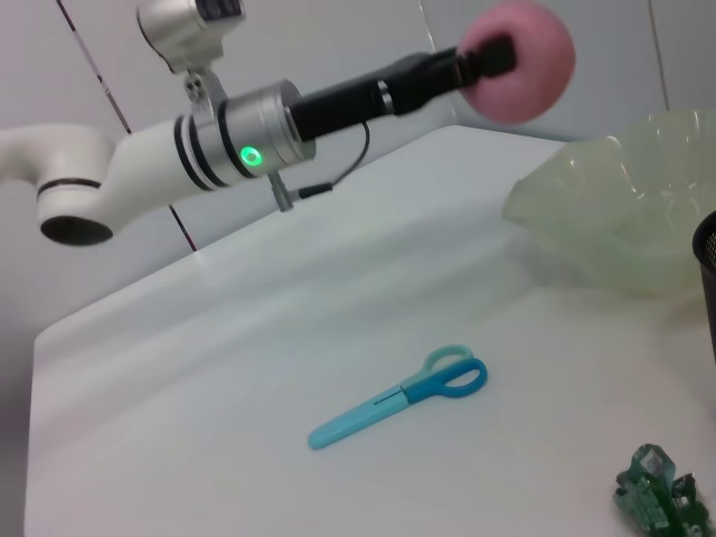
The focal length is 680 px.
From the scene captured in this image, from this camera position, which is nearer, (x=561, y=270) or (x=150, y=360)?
(x=561, y=270)

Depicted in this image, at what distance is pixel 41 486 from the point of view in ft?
1.679

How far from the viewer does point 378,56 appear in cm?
88.3

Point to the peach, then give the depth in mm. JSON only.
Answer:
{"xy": [521, 62], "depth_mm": 398}

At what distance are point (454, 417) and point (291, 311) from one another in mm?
243

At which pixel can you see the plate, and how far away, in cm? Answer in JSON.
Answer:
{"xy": [627, 213], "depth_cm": 54.3}

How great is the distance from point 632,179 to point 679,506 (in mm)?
335

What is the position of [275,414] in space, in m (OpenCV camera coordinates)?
(-0.064, 0.103, 0.484)

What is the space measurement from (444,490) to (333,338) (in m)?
0.204

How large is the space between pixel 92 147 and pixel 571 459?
0.399m

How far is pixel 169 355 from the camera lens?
0.628 metres

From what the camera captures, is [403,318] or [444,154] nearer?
[403,318]

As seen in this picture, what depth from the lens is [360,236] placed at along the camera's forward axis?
2.330 ft

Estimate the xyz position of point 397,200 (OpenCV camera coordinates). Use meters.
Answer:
(0.036, -0.078, 0.764)

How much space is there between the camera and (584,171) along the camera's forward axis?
560 millimetres

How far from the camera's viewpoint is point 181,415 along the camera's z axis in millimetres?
527

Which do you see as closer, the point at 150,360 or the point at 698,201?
the point at 698,201

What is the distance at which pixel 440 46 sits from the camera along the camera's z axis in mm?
890

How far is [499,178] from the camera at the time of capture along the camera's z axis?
2.347ft
